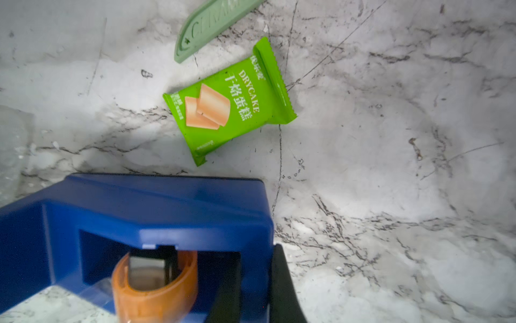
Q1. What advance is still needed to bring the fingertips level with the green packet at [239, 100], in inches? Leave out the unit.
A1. 2.2

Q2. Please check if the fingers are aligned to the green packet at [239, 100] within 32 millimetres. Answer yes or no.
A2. no

